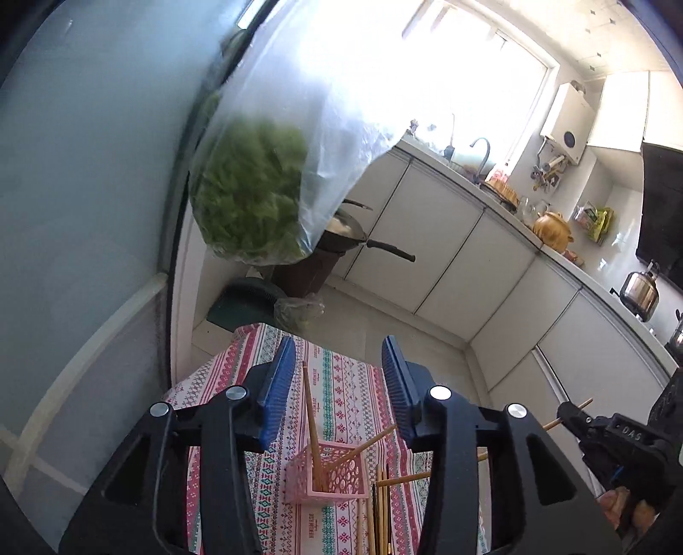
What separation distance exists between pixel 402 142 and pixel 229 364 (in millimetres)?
1005

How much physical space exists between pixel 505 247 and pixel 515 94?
1.278 m

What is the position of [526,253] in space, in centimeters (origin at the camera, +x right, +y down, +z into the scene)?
(94.3, -13.1, 109.6)

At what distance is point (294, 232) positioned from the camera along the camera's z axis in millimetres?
158

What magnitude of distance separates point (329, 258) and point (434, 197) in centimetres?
53.5

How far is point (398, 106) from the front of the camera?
190 mm

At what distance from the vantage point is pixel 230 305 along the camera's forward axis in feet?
2.841

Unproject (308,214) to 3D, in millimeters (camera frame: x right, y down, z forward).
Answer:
(-20, -40, 157)

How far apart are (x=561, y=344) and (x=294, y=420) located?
1004mm

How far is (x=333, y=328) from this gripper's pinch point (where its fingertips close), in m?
0.970

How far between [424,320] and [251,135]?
134.1cm

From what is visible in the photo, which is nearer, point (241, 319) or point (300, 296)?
point (241, 319)

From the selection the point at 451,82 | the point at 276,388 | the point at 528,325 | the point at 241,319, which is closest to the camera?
the point at 276,388

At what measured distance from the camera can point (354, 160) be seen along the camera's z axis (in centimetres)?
16.9

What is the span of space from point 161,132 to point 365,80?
16.8 cm

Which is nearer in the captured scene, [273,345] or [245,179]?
[245,179]

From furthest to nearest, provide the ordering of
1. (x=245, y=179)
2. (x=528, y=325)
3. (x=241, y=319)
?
(x=528, y=325)
(x=241, y=319)
(x=245, y=179)

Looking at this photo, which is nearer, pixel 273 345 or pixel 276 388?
pixel 276 388

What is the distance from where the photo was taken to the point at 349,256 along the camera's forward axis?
1.228 m

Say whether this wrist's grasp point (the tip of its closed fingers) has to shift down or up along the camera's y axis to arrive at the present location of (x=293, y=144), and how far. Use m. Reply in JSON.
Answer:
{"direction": "up", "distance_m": 0.115}

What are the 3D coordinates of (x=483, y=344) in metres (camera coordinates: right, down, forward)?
(0.764, 0.350, 1.239)

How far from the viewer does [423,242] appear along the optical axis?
115.1cm

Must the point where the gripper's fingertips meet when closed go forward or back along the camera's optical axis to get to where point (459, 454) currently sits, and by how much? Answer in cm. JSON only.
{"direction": "back", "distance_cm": 8.0}

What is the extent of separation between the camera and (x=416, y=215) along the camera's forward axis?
3.619 feet

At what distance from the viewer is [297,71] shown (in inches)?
4.83

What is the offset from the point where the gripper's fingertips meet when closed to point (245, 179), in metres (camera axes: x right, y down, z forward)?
(-0.059, -0.096, 0.016)

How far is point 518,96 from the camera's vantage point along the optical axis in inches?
48.44
